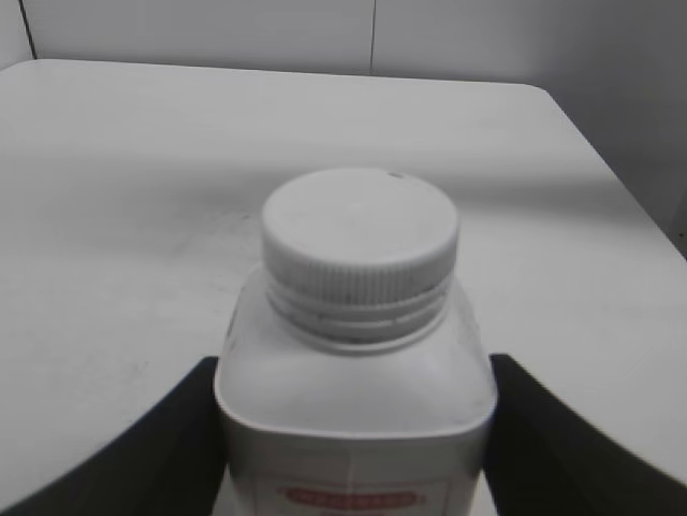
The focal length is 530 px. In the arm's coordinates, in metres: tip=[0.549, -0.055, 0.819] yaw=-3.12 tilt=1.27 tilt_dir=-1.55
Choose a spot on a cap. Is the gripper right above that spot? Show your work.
Cap: pixel (360, 231)
Going straight down, the gripper lands at: (355, 396)
Error right in the image ≈ 0.000 m
Error up in the image ≈ 0.002 m
Image right, in the arm's axes = (cos(yaw), sin(yaw)) = (cos(-3.12), sin(-3.12)) = (-1.000, -0.022)
Image up, in the arm's axes = (-sin(yaw), cos(yaw)) = (0.022, -1.000)
Move = error right × image right + error up × image up = 0.000 × (-1.000, -0.022) + 0.002 × (0.022, -1.000) = (0.000, -0.002) m
Target = tip + move = (0.549, -0.055) + (0.000, -0.002) = (0.549, -0.057) m
Length of the move = √(0.000² + (-0.002)²) = 0.002 m
Lined up (within 0.02 m)? 0.002 < 0.02, so yes
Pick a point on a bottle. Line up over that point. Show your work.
Bottle: pixel (354, 409)
Going straight down, the gripper lands at: (355, 396)
Error right in the image ≈ 0.000 m
Error up in the image ≈ -0.017 m
Image right, in the arm's axes = (cos(yaw), sin(yaw)) = (cos(-3.12), sin(-3.12)) = (-1.000, -0.022)
Image up, in the arm's axes = (-sin(yaw), cos(yaw)) = (0.022, -1.000)
Move = error right × image right + error up × image up = 0.000 × (-1.000, -0.022) + (-0.017) × (0.022, -1.000) = (0.000, 0.017) m
Target = tip + move = (0.549, -0.055) + (0.000, 0.017) = (0.549, -0.038) m
Length of the move = √(0.000² + 0.017²) = 0.017 m
Lined up to begin with (within 0.02 m)? 0.017 < 0.02, so yes
